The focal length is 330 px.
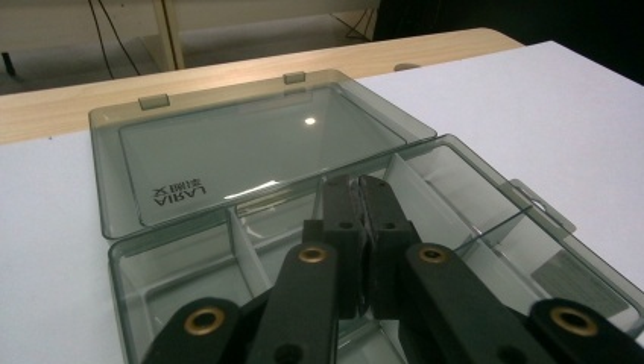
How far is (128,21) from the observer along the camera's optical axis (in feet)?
3.696

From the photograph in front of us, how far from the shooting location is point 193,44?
1.389m

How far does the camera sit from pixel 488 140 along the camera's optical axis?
28.2 cm

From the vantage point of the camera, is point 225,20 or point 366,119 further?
point 225,20

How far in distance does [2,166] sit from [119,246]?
13.1 centimetres

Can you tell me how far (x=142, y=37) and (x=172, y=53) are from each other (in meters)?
0.127

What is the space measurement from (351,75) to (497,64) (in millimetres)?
178

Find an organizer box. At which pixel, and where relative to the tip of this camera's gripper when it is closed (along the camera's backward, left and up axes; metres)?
[471,188], offset (-0.088, -0.082, 0.003)

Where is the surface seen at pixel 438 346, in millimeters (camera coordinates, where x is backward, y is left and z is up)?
(-59, -21, -30)

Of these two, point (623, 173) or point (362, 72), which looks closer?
point (623, 173)

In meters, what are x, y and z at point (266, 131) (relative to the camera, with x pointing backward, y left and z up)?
(-0.246, 0.041, 0.038)

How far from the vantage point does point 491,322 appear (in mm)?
54

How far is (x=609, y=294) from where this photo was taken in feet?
0.498

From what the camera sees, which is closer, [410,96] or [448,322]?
[448,322]

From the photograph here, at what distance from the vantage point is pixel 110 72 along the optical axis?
1232mm

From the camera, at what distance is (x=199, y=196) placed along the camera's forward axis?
0.192 metres

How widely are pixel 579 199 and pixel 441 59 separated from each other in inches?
9.89

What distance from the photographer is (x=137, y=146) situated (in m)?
0.214
